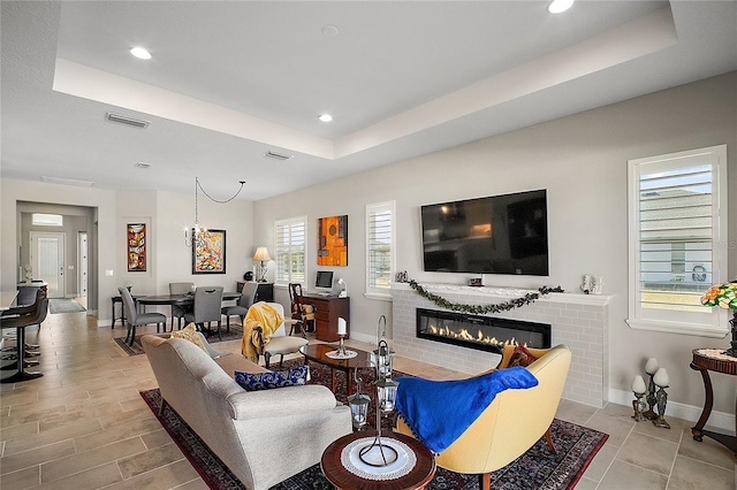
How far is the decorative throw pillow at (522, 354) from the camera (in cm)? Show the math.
Edges: (509, 358), (537, 358)
Actual size ≈ 19.6 cm
Apparent size = 537 - 509 = 28 px
Focal length ≈ 370 px
Distance = focal length · actual size / apparent size = 370 · 19.6 / 28 = 259.0 cm
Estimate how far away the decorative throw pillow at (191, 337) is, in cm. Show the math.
Edges: (170, 334), (206, 348)
Actual size ≈ 35.8 cm
Apparent size = √((206 - 170)² + (348 - 334)²) = 39 px
Distance = focal length · actual size / apparent size = 370 · 35.8 / 39 = 339.6 cm
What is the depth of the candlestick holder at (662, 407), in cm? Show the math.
Edges: (659, 386), (661, 427)
Actual size ≈ 35.2 cm
Apparent size = √((661 - 659)² + (427 - 386)²) = 41 px
Distance = focal length · actual size / apparent size = 370 · 35.2 / 41 = 317.7 cm
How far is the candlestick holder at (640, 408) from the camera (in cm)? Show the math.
Edges: (638, 393), (640, 421)
Actual size ≈ 24.6 cm
Apparent size = √((640 - 638)² + (421 - 393)²) = 28 px
Distance = focal length · actual size / apparent size = 370 · 24.6 / 28 = 325.1 cm
